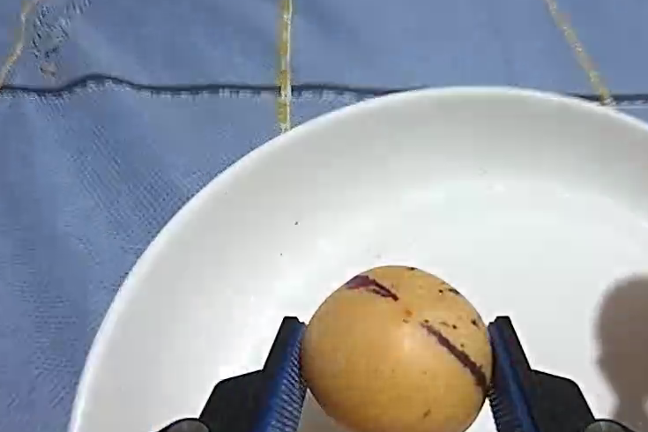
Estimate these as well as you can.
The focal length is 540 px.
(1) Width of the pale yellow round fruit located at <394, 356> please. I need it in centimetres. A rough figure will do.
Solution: 4
